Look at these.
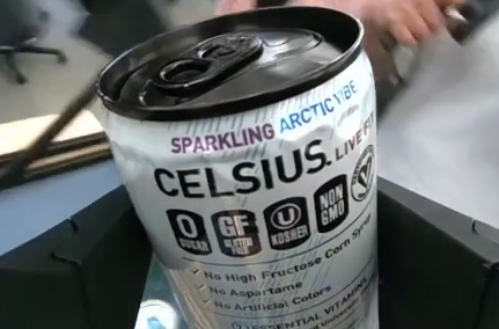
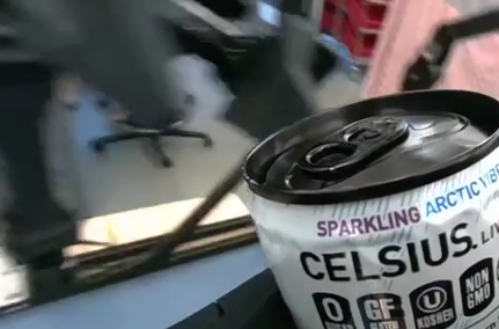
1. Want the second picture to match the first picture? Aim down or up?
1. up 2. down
2. down
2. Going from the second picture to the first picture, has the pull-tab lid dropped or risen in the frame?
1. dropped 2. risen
2. risen
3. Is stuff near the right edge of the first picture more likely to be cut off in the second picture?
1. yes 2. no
1. yes
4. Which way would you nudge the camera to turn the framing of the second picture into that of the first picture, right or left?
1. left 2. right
2. right
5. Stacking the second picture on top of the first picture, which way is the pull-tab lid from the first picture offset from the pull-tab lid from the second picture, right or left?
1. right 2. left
2. left
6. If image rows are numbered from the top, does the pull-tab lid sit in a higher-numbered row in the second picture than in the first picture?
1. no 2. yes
2. yes
